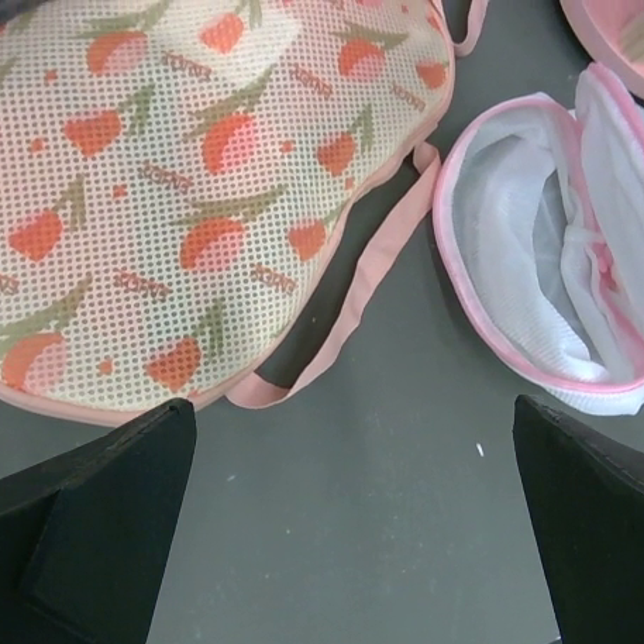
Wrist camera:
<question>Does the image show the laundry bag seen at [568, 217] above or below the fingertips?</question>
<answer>above</answer>
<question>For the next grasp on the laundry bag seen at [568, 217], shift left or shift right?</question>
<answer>right</answer>
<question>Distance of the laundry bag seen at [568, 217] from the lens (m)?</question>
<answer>0.318</answer>
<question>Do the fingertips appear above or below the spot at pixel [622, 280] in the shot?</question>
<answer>below</answer>
